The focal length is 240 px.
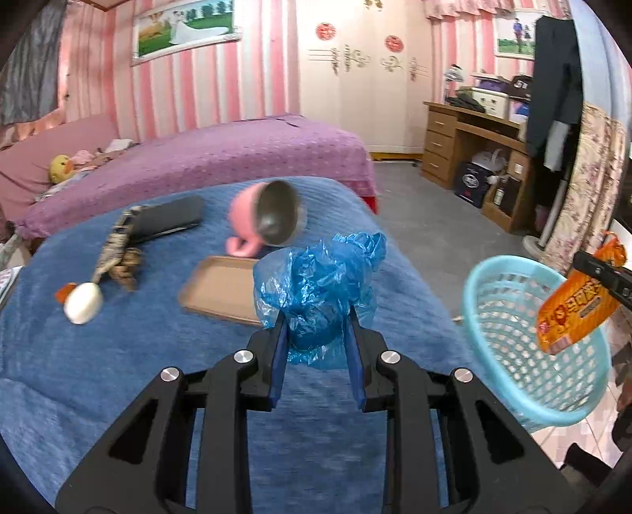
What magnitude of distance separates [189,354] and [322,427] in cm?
12.0

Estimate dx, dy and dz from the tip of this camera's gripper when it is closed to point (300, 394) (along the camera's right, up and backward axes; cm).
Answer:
(-1.0, -6.3, -1.7)

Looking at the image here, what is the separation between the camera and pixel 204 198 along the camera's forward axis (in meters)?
0.386

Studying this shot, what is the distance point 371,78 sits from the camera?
1954 mm

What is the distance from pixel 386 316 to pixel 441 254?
3.485 feet

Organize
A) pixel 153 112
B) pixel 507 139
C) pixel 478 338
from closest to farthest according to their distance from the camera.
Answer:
pixel 478 338 → pixel 507 139 → pixel 153 112

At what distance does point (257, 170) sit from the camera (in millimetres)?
919

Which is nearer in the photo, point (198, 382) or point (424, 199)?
point (198, 382)

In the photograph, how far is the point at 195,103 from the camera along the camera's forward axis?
7.027 feet

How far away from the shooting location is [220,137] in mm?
1197

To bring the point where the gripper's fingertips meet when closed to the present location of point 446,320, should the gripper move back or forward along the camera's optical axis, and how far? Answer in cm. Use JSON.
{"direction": "forward", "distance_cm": 6.5}

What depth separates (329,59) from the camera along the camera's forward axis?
1765 millimetres

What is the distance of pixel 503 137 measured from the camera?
1105 millimetres

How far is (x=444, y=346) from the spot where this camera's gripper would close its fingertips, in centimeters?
12.2

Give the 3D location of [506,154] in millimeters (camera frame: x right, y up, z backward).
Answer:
(1393, 706, -1267)

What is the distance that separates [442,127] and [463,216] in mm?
830

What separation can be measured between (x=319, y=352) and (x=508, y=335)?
0.389 meters

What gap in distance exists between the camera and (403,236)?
48.60 inches

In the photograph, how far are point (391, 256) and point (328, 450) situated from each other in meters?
0.209

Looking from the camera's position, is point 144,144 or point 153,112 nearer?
point 144,144

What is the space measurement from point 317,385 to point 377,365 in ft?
0.328

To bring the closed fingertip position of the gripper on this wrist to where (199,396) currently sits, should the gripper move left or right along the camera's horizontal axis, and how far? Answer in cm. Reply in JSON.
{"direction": "left", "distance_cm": 3.6}

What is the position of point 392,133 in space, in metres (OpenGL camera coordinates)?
(0.827, 1.288, -2.343)

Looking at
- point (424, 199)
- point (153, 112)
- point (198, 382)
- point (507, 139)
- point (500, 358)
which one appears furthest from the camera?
point (153, 112)

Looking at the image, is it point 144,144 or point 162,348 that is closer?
point 162,348

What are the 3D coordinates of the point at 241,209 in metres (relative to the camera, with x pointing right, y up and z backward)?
(-0.084, 0.047, -0.264)

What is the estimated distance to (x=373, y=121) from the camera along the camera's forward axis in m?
2.236
